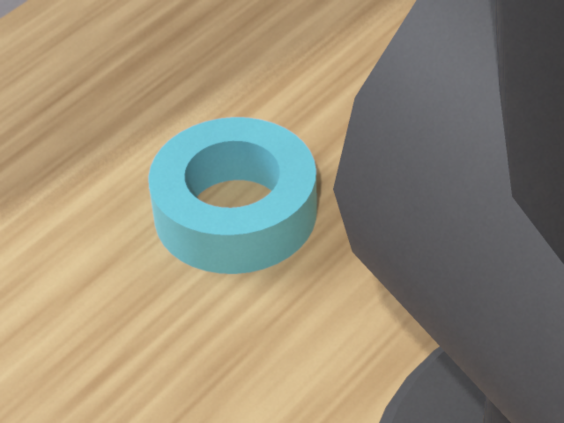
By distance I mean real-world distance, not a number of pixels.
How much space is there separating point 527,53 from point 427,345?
220 millimetres

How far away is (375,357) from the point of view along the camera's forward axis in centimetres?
40.6

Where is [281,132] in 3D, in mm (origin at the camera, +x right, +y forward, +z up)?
(0, 451, 27)

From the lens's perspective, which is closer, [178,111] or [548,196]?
[548,196]

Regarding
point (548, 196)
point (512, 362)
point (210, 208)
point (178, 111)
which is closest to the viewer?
point (548, 196)

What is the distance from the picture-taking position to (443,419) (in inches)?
13.67

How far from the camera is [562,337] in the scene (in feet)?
0.747

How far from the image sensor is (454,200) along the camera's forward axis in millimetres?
244

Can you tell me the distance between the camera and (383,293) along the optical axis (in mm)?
424

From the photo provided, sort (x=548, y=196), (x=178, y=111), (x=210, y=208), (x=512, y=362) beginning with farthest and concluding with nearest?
(x=178, y=111)
(x=210, y=208)
(x=512, y=362)
(x=548, y=196)

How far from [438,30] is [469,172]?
29 millimetres

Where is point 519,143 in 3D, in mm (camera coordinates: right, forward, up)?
(40, 219, 11)

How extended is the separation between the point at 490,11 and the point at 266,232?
18.6 centimetres

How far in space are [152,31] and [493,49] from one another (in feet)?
0.978

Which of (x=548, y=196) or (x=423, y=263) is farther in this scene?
(x=423, y=263)

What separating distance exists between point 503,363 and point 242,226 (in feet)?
0.613

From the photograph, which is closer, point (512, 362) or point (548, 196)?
point (548, 196)

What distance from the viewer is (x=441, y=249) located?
0.251m

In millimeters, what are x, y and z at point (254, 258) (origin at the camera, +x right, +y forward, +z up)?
(-9, 428, -15)

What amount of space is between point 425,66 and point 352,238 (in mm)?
51

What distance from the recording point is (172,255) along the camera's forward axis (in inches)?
17.27

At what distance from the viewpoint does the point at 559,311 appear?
227 millimetres

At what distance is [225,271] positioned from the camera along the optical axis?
431 millimetres
